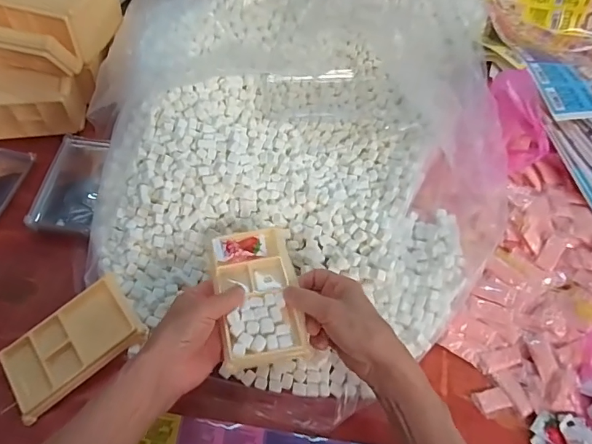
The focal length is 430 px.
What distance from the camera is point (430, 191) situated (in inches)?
22.91

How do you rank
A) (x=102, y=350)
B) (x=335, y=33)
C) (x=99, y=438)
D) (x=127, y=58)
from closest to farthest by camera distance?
(x=99, y=438), (x=102, y=350), (x=127, y=58), (x=335, y=33)

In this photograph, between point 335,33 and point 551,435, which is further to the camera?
point 335,33

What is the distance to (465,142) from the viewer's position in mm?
565

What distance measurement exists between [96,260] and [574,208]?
55.8cm

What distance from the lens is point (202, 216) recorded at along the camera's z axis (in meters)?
0.488

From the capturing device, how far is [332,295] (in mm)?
417

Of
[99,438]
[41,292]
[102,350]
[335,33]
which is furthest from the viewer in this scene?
[335,33]

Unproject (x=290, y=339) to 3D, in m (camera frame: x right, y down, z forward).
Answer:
(-0.008, 0.105, 0.407)

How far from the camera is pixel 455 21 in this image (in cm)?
63.7

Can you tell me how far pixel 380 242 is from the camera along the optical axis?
52.7cm

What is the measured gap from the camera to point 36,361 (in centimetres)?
40.6

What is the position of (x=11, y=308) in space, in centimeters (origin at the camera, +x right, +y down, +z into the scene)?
(-31.2, 9.4, 44.4)

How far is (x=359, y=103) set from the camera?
651 millimetres

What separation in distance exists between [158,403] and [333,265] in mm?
247

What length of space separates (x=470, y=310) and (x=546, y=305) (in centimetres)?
8.0

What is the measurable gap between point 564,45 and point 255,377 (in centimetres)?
74.5

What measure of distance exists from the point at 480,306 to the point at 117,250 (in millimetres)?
404

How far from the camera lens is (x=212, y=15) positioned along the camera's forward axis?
0.580m

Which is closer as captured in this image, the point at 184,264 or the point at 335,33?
the point at 184,264

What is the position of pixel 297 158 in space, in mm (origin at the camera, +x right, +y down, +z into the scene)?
(-2, -85, 575)

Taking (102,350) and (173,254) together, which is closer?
(102,350)

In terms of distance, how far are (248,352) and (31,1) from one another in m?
0.508
